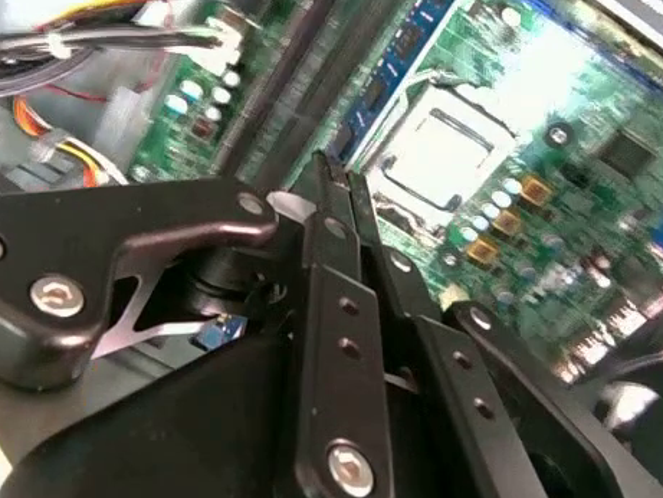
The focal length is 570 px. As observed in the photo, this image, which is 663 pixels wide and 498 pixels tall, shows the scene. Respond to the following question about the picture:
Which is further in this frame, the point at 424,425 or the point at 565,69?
the point at 565,69

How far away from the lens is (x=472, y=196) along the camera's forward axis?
260mm

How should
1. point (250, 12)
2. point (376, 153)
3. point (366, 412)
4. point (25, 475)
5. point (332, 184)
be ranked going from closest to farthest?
point (25, 475) → point (366, 412) → point (332, 184) → point (250, 12) → point (376, 153)

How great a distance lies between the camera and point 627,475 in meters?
0.10

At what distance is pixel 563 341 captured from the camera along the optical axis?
29.9 centimetres

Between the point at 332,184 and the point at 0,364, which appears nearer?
the point at 0,364

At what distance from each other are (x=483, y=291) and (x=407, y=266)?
0.552 ft

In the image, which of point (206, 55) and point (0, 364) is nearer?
point (0, 364)

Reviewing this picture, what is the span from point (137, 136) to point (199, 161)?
3.2 centimetres

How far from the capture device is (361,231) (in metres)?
0.14

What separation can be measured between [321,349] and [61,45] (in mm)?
164

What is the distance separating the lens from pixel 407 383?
0.10 metres

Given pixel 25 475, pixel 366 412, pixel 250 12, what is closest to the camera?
pixel 25 475

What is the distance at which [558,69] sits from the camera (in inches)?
9.15

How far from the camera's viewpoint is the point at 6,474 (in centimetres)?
6.1

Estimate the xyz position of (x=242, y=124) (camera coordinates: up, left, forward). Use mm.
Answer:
(55, 39, 246)

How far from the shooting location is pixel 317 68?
0.770ft

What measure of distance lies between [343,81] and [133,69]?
3.78 inches

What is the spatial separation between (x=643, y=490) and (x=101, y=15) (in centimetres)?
19.5

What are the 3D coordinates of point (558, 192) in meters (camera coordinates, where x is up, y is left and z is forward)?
(0.025, -0.101, 0.260)

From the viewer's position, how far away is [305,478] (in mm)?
62

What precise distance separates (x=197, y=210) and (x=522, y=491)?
0.222 ft

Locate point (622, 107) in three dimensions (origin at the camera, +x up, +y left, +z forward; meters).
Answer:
(0.058, -0.119, 0.240)
